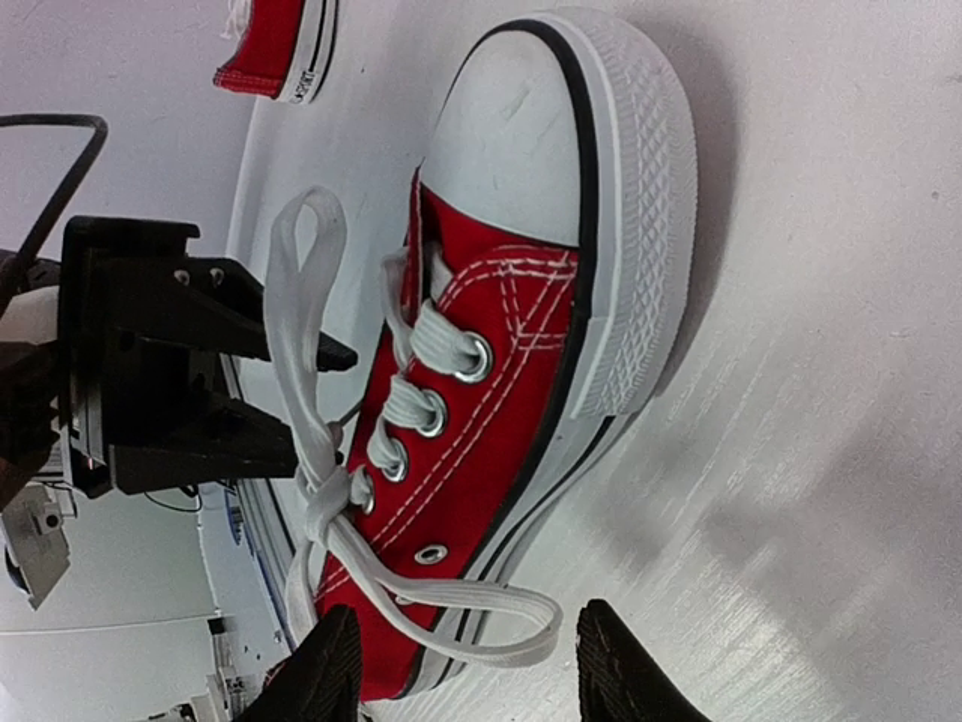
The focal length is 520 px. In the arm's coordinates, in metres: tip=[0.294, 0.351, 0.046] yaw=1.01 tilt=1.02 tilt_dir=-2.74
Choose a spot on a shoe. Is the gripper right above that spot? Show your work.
Shoe: pixel (535, 286)
Going straight down, the gripper lands at: (630, 563)
Offset right in the picture: about 0.009 m (as if seen from straight overhead; perspective puts the point's pixel left of the landing spot)
Offset up in the picture: about 0.065 m
Picture right, in the arm's axes = (cos(yaw), sin(yaw)) = (cos(1.01), sin(1.01)) = (0.532, 0.847)
Picture up, in the arm's axes = (-sin(yaw), cos(yaw)) = (-0.847, 0.532)
Move = offset right * picture right + offset up * picture up = 0.009 * (0.532, 0.847) + 0.065 * (-0.847, 0.532) = (-0.050, 0.042) m
New position = tip + move = (0.294, 0.351) + (-0.050, 0.042) = (0.244, 0.393) m
Length of the move = sqrt((-0.050)^2 + 0.042^2) = 0.065 m
Lined up (within 0.02 m)? 0.065 >= 0.02, so no
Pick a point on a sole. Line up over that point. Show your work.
Sole: pixel (316, 41)
Going straight down, the gripper lands at: (630, 563)
Offset right in the picture: about -0.215 m
Offset up in the picture: about 0.280 m
Picture right, in the arm's axes = (cos(yaw), sin(yaw)) = (cos(1.01), sin(1.01)) = (0.532, 0.847)
Picture up, in the arm's axes = (-sin(yaw), cos(yaw)) = (-0.847, 0.532)
Move = offset right * picture right + offset up * picture up = -0.215 * (0.532, 0.847) + 0.280 * (-0.847, 0.532) = (-0.352, -0.033) m
New position = tip + move = (0.294, 0.351) + (-0.352, -0.033) = (-0.058, 0.318) m
Length of the move = sqrt((-0.352)^2 + (-0.033)^2) = 0.354 m
Already lined up (within 0.02 m)? 0.354 >= 0.02, so no
